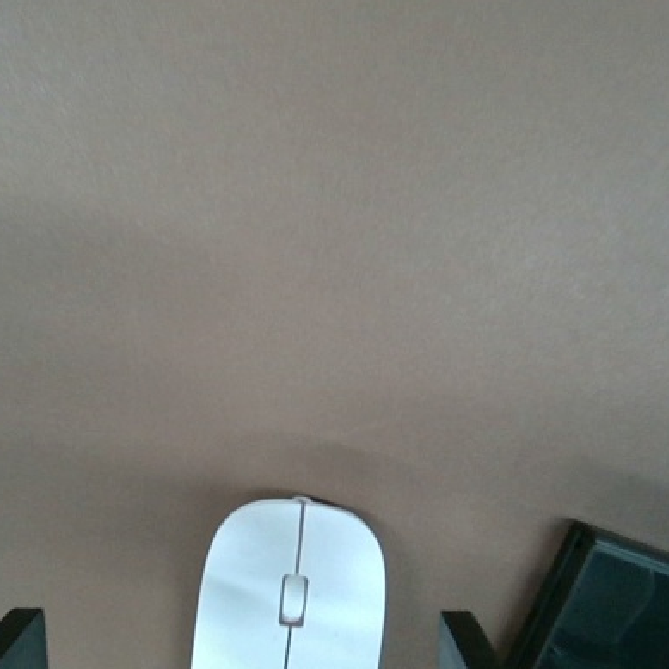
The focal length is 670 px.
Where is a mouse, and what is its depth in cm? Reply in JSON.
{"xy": [291, 595], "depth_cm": 19.4}
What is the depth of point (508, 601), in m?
0.211
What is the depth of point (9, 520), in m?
0.211
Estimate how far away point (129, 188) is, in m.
0.192
